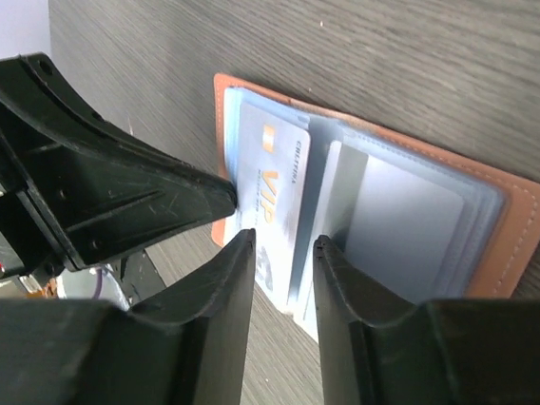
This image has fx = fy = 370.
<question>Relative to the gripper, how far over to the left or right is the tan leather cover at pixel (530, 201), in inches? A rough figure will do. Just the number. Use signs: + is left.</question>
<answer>-3</answer>
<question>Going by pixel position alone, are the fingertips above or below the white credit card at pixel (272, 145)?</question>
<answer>below</answer>
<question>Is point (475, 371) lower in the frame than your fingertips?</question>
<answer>yes</answer>
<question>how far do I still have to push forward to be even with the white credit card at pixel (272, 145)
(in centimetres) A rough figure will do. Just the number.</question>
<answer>4</answer>
